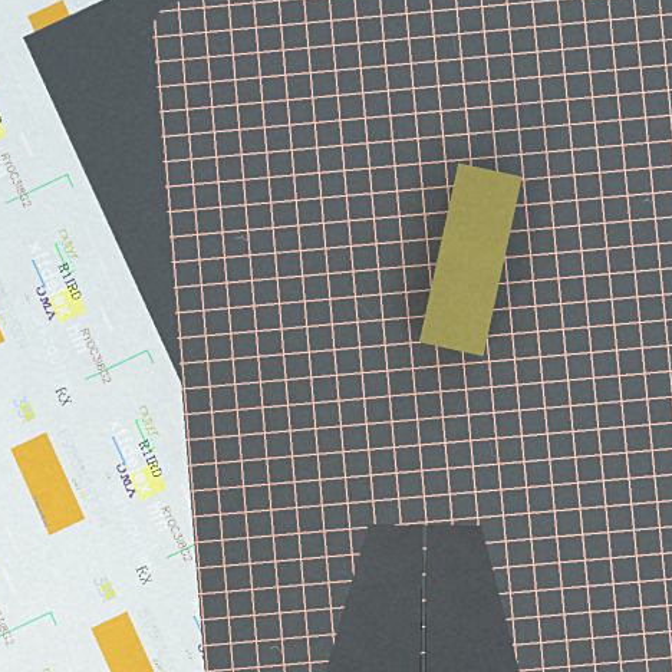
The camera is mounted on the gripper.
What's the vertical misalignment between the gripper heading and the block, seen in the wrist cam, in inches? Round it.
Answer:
up 3
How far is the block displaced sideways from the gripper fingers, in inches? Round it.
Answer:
right 1
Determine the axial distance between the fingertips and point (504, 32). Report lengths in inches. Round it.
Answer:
12
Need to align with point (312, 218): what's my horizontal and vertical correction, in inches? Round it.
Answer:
left 2 / up 4
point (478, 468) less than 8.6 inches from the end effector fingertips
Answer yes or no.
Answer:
no
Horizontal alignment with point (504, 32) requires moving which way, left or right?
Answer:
right
